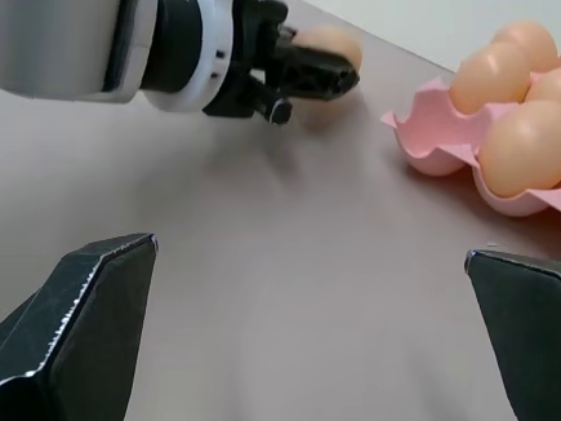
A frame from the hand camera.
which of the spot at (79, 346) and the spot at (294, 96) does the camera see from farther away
the spot at (294, 96)

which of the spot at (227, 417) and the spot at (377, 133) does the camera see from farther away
the spot at (377, 133)

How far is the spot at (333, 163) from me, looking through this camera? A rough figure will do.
285 millimetres

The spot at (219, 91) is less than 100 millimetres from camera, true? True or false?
false

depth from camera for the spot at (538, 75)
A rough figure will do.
285 millimetres

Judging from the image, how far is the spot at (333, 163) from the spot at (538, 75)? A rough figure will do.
125 millimetres

